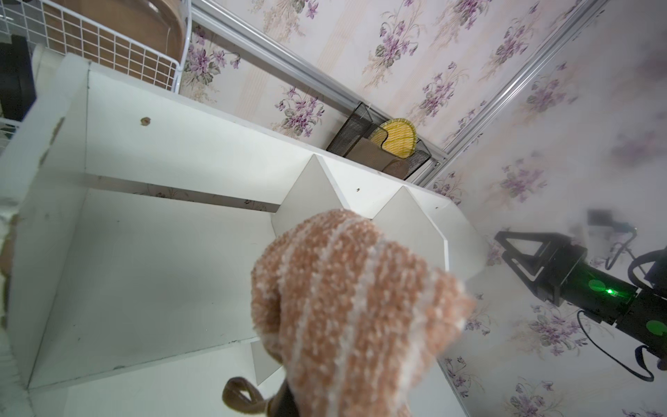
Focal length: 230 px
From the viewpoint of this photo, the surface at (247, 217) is 11.4 inches away.
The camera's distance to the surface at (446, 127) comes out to 29.8 inches.
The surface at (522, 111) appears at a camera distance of 27.6 inches.
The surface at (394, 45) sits 20.1 inches from the camera.
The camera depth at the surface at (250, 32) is 14.3 inches.
